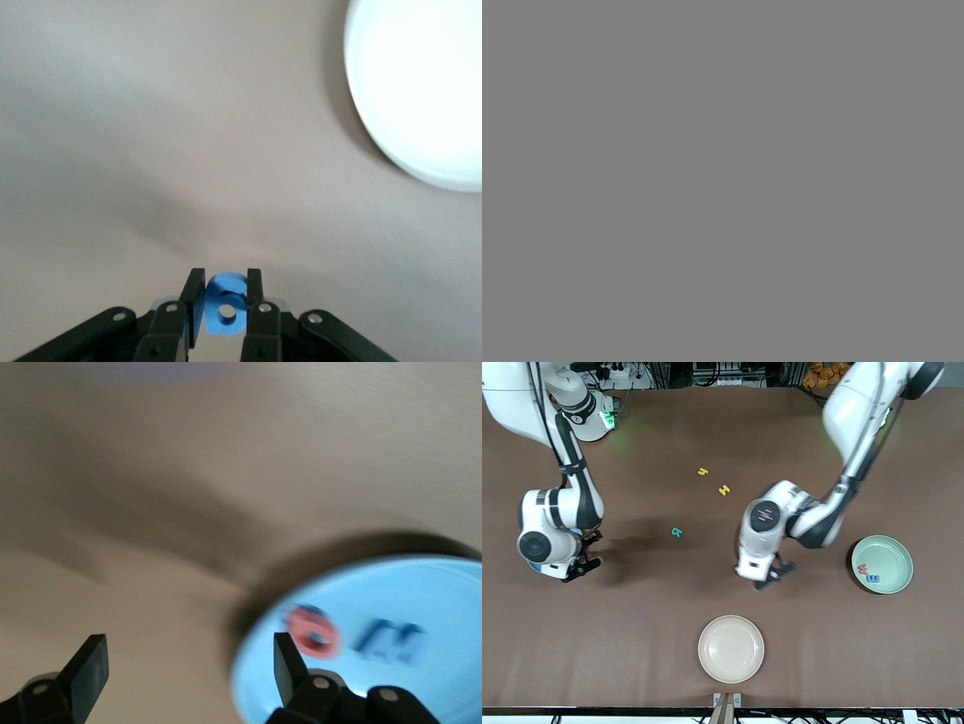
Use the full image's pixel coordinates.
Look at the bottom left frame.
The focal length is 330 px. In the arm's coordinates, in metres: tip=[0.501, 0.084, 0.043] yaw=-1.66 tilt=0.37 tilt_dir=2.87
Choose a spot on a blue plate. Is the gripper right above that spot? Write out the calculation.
Blue plate: pixel (447, 587)
Spot straight below the gripper: (199, 582)
Offset right in the picture ≈ 0.147 m
Offset up in the picture ≈ 0.004 m
Picture right, in the arm's axes = (cos(yaw), sin(yaw)) = (cos(-1.66), sin(-1.66)) = (-0.089, -0.996)
Picture up, in the arm's axes = (-sin(yaw), cos(yaw)) = (0.996, -0.089)
Move = offset right · picture right + offset up · picture up = 0.147 · (-0.089, -0.996) + 0.004 · (0.996, -0.089) = (-0.009, -0.147) m
New position = tip + move = (0.501, 0.084) + (-0.009, -0.147) = (0.492, -0.063) m
Distance to move = √((-0.009)² + (-0.147)²) = 0.147 m
Lined up (within 0.02 m)? 0.147 ≥ 0.02, so no
